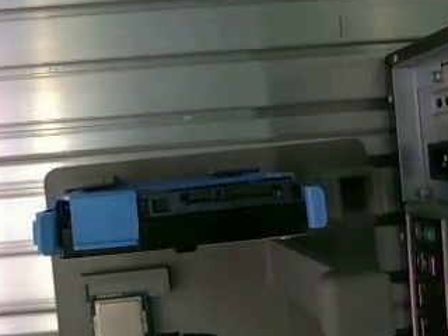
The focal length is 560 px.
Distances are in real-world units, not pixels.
Q1. If I drew a straight line from the spot at pixel (53, 18) to the spot at pixel (38, 20), how long would it be?
A1. 1.1 cm.

Q2. I want to know how far the small square processor chip seen at (118, 325) is from the disk seen at (178, 214).
1) 9.3 cm
2) 16.0 cm
A2. 2)

Q3. how far the spot at pixel (386, 256) from the grey holder tray seen at (318, 266)
1) 7.4 cm
2) 14.6 cm
A3. 2)

Q4. What's the distance from my viewpoint to the small square processor chip seen at (118, 325)?
1) 55.2 cm
2) 35.2 cm
3) 22.4 cm
A4. 2)

Q5. What depth would a depth sensor at the camera report for the disk seen at (178, 214)?
1) 48.5 cm
2) 105.3 cm
3) 22.3 cm
A5. 3)

Q6. Can you tell how far the grey holder tray seen at (318, 266) is from the camera?
1) 39.8 cm
2) 26.9 cm
A6. 2)

